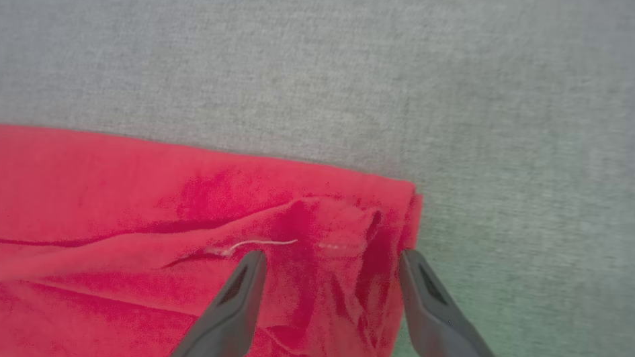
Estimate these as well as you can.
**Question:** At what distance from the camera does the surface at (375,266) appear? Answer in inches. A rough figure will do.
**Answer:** 5 in.

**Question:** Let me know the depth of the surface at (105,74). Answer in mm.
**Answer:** 181 mm.

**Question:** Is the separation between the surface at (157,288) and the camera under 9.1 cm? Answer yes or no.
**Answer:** No.

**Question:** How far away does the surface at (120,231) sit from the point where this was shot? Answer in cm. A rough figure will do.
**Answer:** 14 cm.

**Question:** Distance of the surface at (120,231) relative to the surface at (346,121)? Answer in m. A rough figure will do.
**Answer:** 0.11 m.

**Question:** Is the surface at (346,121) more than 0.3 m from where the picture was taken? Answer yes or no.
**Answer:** No.

